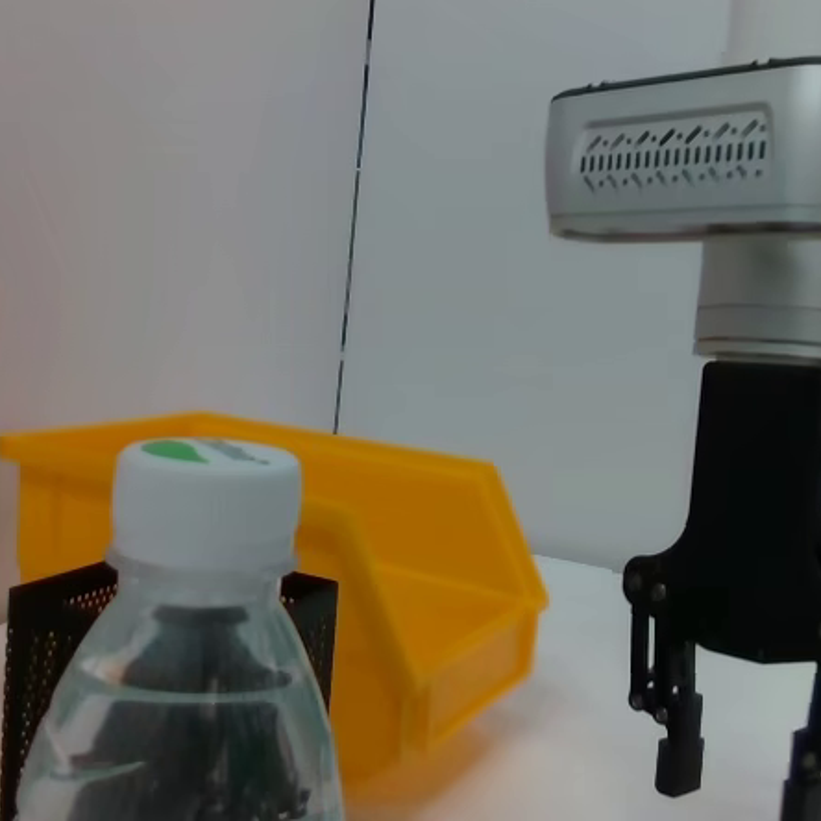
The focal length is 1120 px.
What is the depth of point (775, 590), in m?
0.324
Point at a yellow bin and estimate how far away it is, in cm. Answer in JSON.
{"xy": [416, 529], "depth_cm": 54.5}
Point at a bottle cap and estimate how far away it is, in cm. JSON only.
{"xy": [202, 505], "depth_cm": 18.1}
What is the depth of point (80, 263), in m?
0.633
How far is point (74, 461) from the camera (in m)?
0.475
